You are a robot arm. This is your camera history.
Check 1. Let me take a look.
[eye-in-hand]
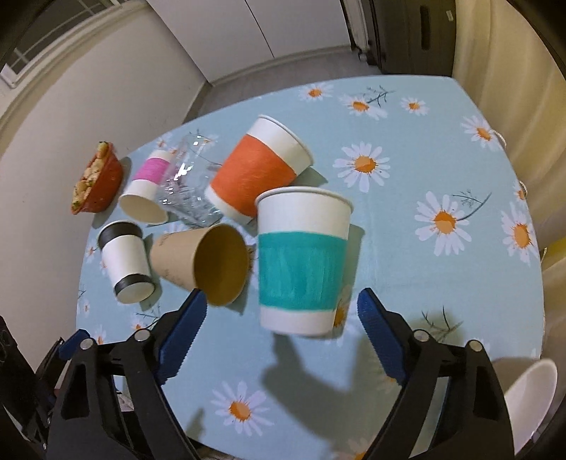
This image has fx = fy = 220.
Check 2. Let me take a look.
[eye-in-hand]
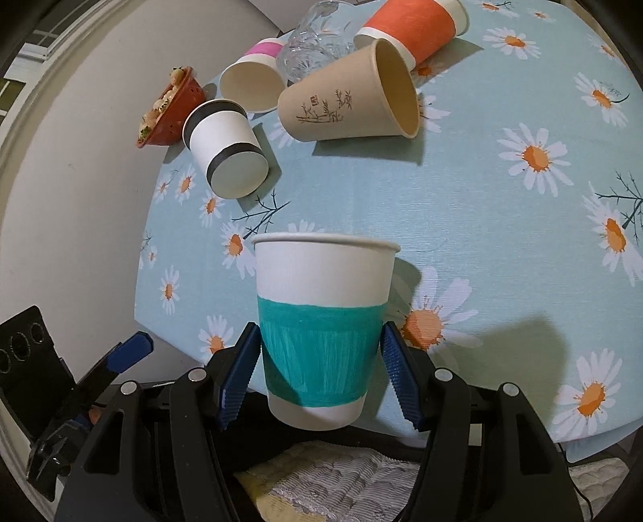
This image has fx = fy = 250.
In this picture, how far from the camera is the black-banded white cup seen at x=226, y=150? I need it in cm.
About 17.2 cm from the camera.
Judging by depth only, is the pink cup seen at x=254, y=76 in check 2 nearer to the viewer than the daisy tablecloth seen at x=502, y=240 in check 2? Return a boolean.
False
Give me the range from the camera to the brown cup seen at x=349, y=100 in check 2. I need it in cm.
Approximately 11.6 cm.
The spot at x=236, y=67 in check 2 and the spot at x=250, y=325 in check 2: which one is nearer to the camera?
The spot at x=250, y=325 in check 2 is closer.
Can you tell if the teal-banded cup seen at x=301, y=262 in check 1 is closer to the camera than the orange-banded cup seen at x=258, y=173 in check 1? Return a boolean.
True
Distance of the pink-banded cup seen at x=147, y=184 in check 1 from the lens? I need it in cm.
23.1 cm or so.
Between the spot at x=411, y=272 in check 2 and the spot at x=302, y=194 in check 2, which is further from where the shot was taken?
The spot at x=302, y=194 in check 2 is deeper.
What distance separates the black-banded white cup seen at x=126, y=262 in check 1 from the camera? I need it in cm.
21.1 cm from the camera.
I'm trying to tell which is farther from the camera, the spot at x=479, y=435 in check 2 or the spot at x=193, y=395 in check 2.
The spot at x=479, y=435 in check 2 lies farther out.
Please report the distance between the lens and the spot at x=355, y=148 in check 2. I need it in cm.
Its depth is about 17.0 cm.
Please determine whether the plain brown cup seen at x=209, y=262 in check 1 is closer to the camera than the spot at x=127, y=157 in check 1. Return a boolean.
True
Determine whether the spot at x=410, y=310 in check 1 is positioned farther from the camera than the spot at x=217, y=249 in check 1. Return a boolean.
False
